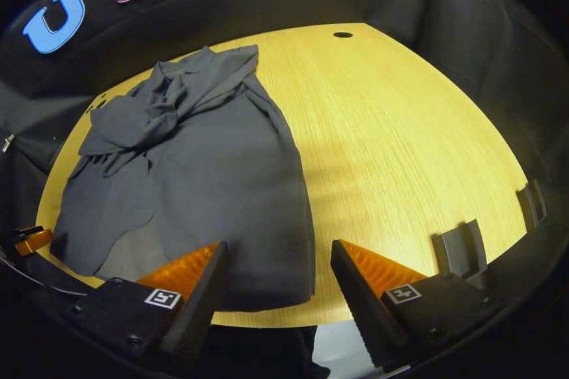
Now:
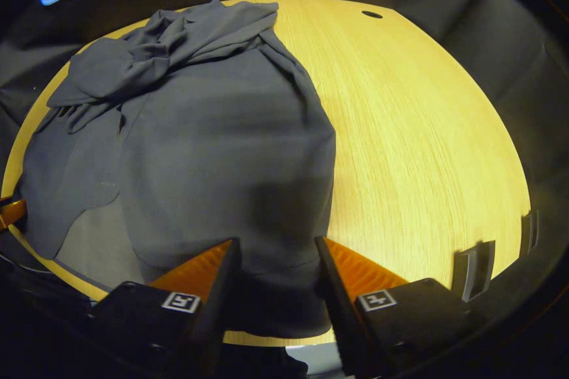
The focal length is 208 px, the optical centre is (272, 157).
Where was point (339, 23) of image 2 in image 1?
[311, 53]
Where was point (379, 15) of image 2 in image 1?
[350, 34]
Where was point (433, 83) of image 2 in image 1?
[398, 89]
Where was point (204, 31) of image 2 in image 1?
[199, 85]
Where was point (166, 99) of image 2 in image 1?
[180, 145]
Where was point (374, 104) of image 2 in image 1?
[338, 123]
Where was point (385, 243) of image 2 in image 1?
[354, 231]
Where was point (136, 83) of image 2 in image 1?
[155, 134]
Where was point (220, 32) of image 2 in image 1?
[211, 84]
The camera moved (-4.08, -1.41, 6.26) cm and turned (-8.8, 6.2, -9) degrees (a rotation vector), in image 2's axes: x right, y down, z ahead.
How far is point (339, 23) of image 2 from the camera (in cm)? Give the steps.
In image 1: (311, 53)
Lens distortion: too large to triangulate
Depth: about 31.1 cm
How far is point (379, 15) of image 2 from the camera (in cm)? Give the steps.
In image 1: (350, 34)
Lens distortion: too large to triangulate
Depth: about 36.0 cm
